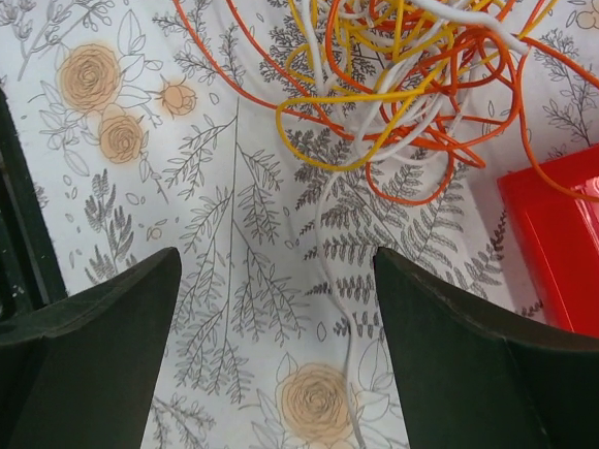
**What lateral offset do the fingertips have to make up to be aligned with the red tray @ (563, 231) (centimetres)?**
10.6 centimetres right

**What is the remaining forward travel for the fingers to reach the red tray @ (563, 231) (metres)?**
about 0.007 metres

